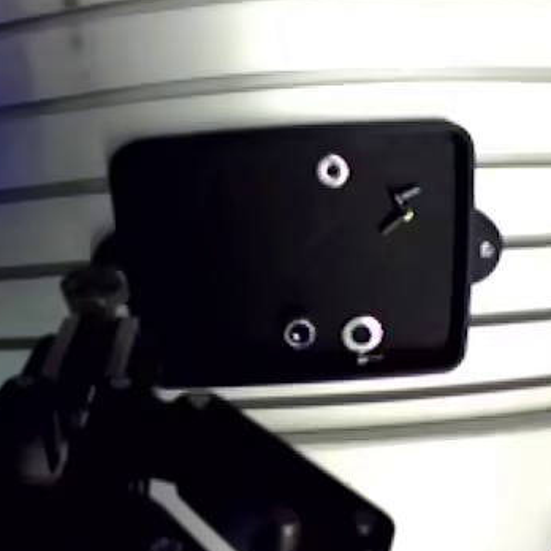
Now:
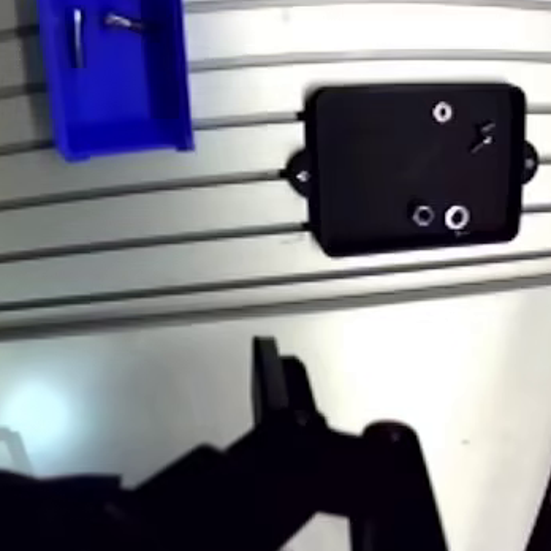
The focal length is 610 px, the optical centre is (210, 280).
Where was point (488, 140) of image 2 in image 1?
[408, 214]
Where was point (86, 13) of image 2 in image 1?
out of view
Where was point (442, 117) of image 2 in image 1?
[333, 179]
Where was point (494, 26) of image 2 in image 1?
[420, 27]
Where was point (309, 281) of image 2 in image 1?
hidden
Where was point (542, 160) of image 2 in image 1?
[508, 244]
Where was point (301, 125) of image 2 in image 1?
[108, 198]
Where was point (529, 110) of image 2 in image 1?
[484, 163]
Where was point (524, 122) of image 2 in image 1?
[473, 184]
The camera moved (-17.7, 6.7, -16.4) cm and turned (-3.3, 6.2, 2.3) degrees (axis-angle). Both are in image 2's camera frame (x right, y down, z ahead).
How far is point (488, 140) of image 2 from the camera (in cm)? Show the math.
Same point in image 1: (408, 214)
Lens distortion: too large to triangulate
Depth ≈ 49.8 cm
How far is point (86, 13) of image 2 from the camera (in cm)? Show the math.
Same point in image 1: out of view, so can't triangulate
Depth ≈ 45.5 cm
